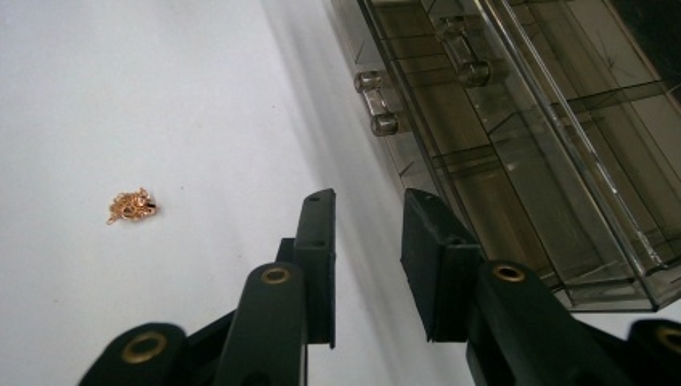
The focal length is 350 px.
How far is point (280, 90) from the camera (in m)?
0.228
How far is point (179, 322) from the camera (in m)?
0.171
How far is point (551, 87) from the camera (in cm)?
13.0
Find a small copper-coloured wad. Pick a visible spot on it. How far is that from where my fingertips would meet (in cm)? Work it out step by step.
Where the fingertips would meet: at (367, 213), depth ≈ 11.2 cm
Small copper-coloured wad: at (134, 206), depth ≈ 18.3 cm
Forward = object depth − fingertip depth = 18.3 − 11.2 = 7.1 cm
Right of the fingertips ≈ -11.7 cm
Down from the fingertips ≈ 0.1 cm
Total distance = √(forward² + right² + down²) = √(7.1² + (-11.7)² + 0.1²) = 13.7 cm
